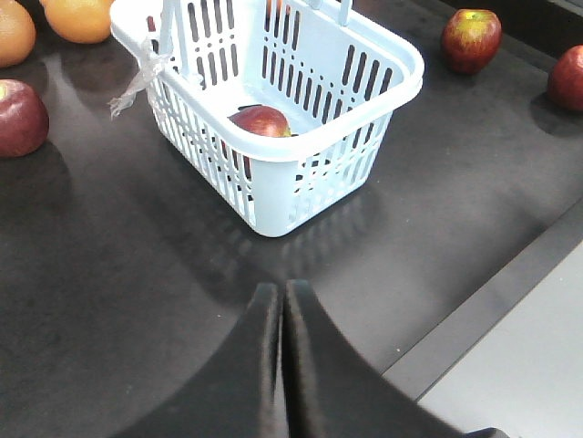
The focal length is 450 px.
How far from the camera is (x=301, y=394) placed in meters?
0.070

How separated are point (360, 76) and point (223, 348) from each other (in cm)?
56.1

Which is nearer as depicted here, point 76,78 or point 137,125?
point 137,125

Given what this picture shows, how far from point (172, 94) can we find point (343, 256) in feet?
0.726

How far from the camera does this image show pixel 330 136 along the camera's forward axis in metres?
0.345

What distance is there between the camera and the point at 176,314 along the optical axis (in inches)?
15.31

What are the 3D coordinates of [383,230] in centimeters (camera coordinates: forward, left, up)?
(45.8, -10.3, -2.9)

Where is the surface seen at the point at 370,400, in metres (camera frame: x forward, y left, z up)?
(0.067, -0.013, -0.029)

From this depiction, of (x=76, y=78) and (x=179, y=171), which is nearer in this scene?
(x=179, y=171)

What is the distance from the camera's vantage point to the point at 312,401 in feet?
0.218

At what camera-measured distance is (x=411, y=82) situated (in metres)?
0.377

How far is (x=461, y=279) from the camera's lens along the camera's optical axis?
424mm

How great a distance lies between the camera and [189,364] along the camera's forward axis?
14.24 inches

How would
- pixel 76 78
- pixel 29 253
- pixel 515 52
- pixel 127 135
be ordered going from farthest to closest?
pixel 515 52
pixel 76 78
pixel 127 135
pixel 29 253

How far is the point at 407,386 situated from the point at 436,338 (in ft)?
0.172

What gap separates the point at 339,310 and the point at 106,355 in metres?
0.196

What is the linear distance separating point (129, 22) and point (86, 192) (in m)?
0.178

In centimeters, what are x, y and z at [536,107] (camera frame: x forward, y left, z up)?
(59.9, -33.7, 12.6)

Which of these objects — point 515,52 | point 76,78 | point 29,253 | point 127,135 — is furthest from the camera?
point 515,52

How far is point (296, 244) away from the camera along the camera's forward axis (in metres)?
0.442

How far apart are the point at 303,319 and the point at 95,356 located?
1.063ft

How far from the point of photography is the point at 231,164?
15.64 inches

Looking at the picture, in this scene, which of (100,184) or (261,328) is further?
(100,184)
